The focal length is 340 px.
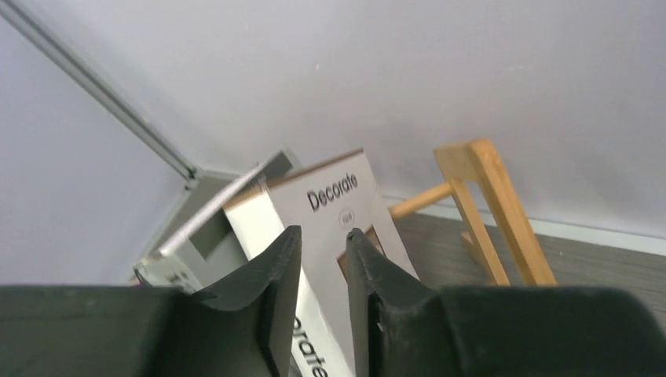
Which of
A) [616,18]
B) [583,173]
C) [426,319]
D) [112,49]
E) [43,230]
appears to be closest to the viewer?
[426,319]

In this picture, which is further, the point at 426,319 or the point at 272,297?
the point at 272,297

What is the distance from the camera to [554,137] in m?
0.319

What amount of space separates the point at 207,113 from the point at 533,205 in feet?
1.640

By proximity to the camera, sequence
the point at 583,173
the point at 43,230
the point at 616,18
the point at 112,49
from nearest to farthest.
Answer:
the point at 616,18
the point at 583,173
the point at 112,49
the point at 43,230

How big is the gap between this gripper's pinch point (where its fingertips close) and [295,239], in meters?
0.023

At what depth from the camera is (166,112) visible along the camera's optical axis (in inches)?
24.64

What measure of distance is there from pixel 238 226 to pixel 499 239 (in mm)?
340

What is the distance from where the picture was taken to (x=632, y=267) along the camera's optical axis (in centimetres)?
34.9

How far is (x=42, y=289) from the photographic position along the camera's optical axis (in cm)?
3.4

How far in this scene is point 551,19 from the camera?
24.1 cm

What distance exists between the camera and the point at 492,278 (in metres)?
0.348

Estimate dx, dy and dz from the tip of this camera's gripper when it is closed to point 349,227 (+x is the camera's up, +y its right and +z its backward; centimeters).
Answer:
(-0.9, 1.9, -11.6)

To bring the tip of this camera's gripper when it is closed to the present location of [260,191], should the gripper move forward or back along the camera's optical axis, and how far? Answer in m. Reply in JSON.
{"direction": "forward", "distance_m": 0.057}

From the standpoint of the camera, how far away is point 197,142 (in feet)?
2.228

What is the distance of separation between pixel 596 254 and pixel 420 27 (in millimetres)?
311

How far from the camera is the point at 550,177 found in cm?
36.3

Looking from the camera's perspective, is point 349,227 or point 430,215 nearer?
point 349,227

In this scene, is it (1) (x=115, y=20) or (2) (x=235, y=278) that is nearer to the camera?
(2) (x=235, y=278)

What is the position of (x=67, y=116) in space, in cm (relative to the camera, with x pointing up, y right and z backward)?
(13.5, -46.2, -59.5)

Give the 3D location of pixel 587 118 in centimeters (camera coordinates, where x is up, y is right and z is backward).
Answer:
(6.4, 22.4, -29.0)

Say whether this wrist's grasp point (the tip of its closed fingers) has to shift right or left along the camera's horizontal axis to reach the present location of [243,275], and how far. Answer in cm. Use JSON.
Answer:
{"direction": "left", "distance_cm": 2.0}

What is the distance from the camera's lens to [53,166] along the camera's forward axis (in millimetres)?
589

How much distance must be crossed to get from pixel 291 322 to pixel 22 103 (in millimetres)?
668

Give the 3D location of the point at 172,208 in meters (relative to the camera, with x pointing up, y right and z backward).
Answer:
(-0.034, -0.344, -0.744)

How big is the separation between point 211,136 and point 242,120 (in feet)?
0.398

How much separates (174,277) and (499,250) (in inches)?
14.35
